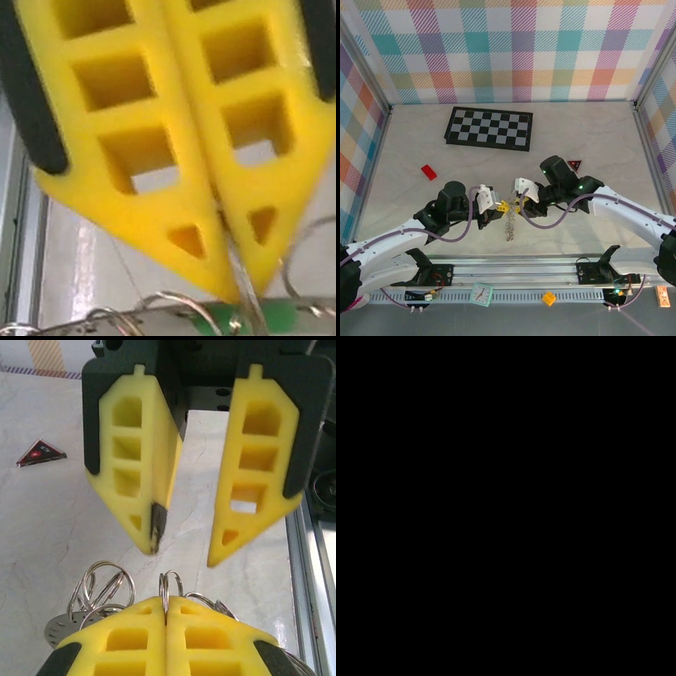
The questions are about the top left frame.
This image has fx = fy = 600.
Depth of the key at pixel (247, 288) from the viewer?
0.096 metres
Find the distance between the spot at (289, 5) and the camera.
0.087 metres
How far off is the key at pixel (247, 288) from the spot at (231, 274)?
0.004 metres
